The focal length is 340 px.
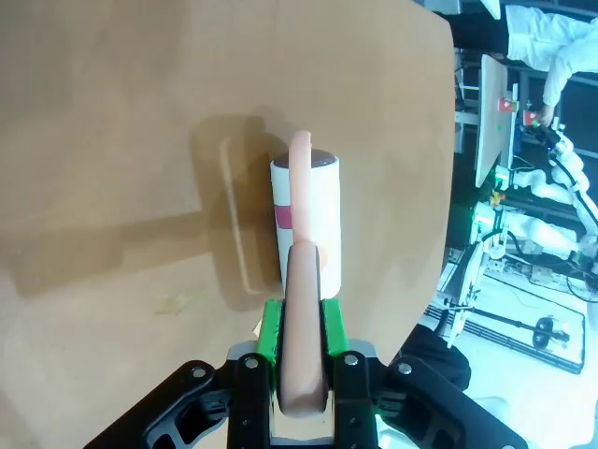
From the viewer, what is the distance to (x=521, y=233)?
4.568ft

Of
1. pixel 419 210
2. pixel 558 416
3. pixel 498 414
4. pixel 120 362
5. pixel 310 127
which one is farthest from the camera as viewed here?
pixel 558 416

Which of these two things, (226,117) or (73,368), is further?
(226,117)

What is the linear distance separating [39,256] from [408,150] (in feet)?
1.38

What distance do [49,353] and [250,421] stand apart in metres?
0.12

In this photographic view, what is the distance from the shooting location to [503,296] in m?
3.50

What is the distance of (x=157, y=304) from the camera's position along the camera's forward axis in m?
0.18

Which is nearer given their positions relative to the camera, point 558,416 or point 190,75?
point 190,75

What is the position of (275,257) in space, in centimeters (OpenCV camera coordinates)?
(-1.7, 2.1, 25.5)

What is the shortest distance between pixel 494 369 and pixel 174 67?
143.06 inches

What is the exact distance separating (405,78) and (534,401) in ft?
11.35

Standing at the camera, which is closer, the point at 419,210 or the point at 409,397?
the point at 409,397

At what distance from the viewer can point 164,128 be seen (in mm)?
161

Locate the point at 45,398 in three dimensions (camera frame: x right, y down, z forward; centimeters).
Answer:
(-13.4, 8.9, 12.7)

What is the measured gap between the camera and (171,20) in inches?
5.70

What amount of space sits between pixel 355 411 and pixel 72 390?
154 mm

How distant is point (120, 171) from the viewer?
5.81 inches

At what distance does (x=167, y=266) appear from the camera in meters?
0.18

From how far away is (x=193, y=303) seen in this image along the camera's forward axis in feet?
0.66

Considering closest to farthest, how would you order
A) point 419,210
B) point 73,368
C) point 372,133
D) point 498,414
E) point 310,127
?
point 73,368 < point 310,127 < point 372,133 < point 419,210 < point 498,414

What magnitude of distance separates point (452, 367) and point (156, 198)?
1.97m

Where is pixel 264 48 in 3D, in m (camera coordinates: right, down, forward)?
(-0.022, -0.119, 0.200)

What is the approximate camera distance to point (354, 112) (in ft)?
0.99
